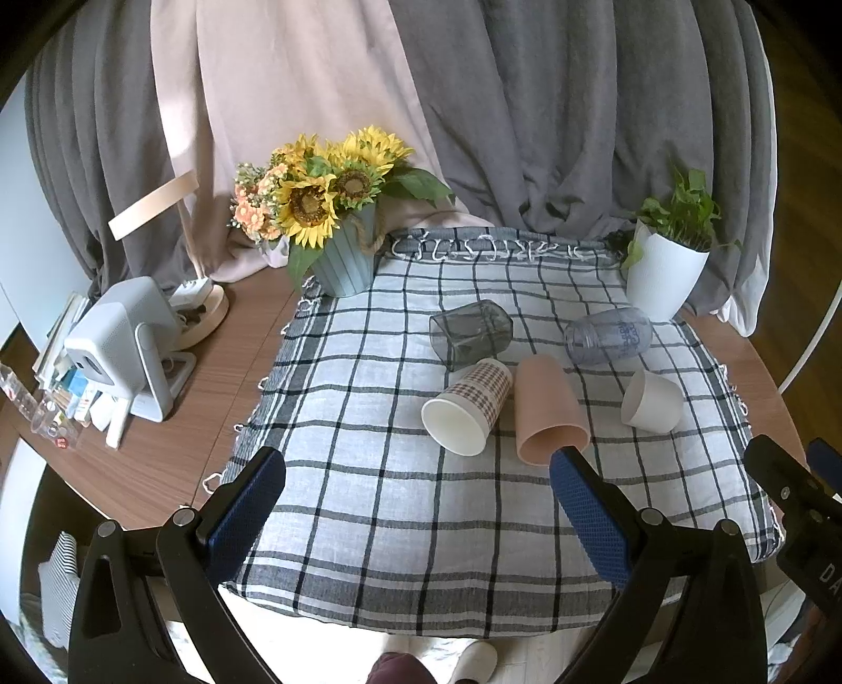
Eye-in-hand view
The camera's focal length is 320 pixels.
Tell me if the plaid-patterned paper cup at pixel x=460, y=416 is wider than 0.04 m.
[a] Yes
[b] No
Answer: [a] Yes
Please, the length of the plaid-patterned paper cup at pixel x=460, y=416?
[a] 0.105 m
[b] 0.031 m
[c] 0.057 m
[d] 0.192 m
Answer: [a] 0.105 m
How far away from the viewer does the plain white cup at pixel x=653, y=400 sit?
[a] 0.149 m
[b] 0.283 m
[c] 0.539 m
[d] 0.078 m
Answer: [b] 0.283 m
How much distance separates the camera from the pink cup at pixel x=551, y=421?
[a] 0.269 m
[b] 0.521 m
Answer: [a] 0.269 m
